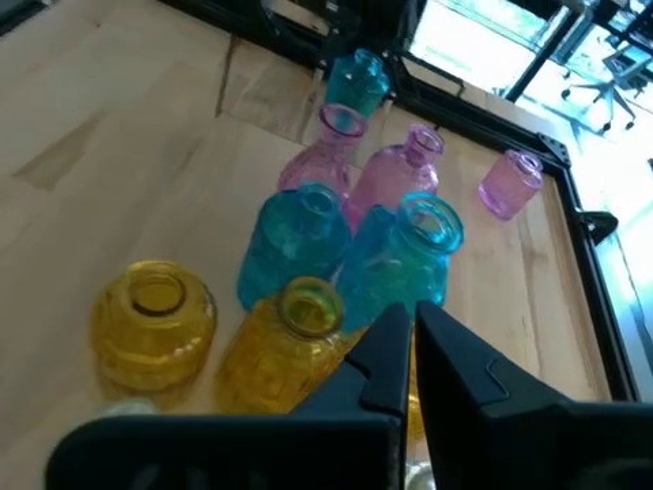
<question>From this vantage point, how far off is pixel [444, 80]? (Unit: centimeters) A rough figure will do. Number only.</question>
<answer>74</answer>
<question>Tell which is farther away: pixel [399, 49] or pixel [216, 185].</question>
<answer>pixel [399, 49]</answer>
<question>How far back from the lens is pixel [504, 83]? (Unit: centimeters) A rough figure will do. Number only.</question>
<answer>291</answer>
